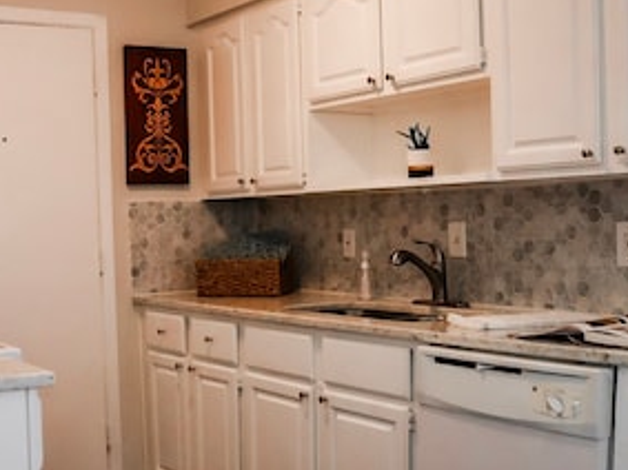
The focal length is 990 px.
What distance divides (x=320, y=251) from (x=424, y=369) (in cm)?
153

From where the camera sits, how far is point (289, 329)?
11.2 ft

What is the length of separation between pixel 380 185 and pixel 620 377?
4.33 feet

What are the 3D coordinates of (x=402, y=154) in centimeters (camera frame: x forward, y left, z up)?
(386, -33, 30)

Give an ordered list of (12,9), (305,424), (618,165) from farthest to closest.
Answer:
(12,9)
(305,424)
(618,165)

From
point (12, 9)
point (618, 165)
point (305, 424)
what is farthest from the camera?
point (12, 9)

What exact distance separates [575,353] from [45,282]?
244cm

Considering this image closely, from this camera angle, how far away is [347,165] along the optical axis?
390cm

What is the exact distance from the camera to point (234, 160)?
425 cm

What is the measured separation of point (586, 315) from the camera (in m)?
3.05

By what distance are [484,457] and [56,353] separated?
2170 mm

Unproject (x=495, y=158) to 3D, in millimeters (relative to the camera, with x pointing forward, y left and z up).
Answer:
(3013, -525, 220)

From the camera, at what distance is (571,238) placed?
3211 millimetres

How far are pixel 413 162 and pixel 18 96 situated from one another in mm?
1747

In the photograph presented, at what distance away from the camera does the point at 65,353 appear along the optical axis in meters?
4.17

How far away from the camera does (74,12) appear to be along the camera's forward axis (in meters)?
4.27

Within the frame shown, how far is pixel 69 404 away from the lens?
4.18 m

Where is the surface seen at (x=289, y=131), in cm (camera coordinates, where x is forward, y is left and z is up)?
(389, 10, 40)

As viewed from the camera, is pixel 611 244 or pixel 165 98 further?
pixel 165 98

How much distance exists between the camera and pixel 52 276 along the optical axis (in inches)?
163

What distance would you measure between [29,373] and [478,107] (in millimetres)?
1927

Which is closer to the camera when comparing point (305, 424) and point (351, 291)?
point (305, 424)

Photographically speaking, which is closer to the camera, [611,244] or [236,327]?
[611,244]
